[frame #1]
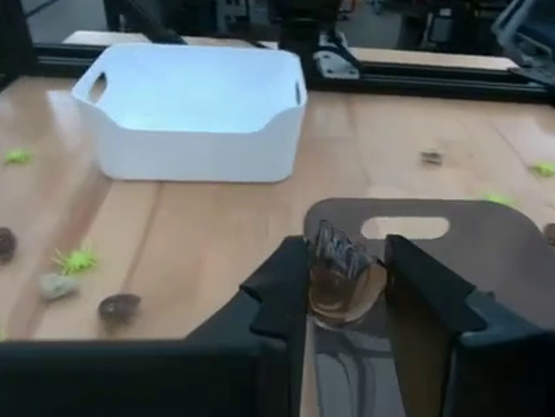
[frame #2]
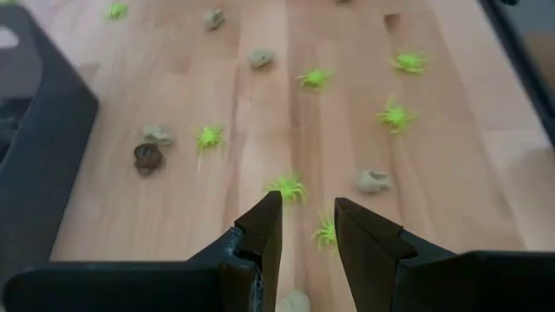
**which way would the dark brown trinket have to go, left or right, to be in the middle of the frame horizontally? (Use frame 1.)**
Right.

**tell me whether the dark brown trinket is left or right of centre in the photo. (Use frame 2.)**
Left.

